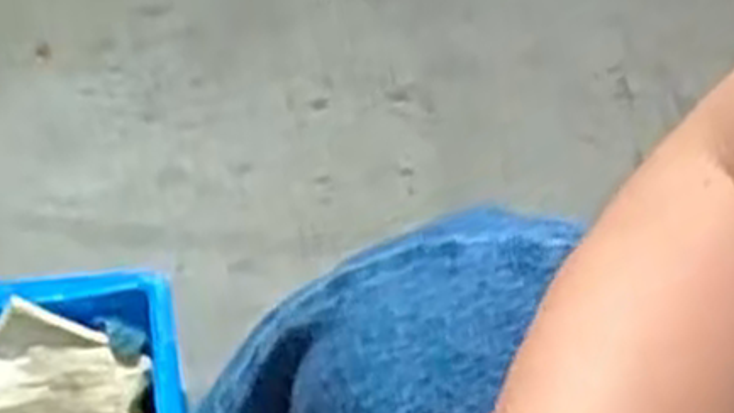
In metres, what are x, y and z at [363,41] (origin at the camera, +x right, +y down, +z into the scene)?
(-0.003, -0.178, 1.454)

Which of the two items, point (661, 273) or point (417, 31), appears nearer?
point (661, 273)

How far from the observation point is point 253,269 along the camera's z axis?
111.3 centimetres

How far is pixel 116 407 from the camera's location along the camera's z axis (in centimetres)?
91.7

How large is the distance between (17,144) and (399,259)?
894 mm

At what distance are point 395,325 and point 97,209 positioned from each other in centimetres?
84.1

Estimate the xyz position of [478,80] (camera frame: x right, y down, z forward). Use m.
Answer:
(0.112, -0.126, 1.339)

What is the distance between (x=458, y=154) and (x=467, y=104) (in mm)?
97

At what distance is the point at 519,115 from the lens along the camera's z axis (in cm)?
127.8

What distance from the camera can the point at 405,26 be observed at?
138.6 centimetres

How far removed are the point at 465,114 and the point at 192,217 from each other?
0.288 m

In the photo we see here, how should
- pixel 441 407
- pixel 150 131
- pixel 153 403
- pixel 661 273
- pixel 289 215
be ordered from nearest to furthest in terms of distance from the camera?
pixel 661 273
pixel 441 407
pixel 153 403
pixel 289 215
pixel 150 131

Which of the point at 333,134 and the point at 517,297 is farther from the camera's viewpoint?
the point at 333,134

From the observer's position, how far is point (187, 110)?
1.312 m

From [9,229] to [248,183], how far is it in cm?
21.1

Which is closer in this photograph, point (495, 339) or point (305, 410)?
point (495, 339)

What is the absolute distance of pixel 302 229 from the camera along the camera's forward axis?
116.0cm

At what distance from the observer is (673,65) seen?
1261 millimetres

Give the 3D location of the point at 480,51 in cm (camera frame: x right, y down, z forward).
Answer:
(11.6, -15.8, 136.5)

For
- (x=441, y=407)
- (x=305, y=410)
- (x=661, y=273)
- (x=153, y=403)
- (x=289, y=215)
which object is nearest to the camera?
(x=661, y=273)

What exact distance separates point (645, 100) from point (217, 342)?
47.7 centimetres

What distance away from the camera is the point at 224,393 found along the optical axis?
1.501 feet

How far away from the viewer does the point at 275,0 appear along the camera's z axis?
56.51 inches
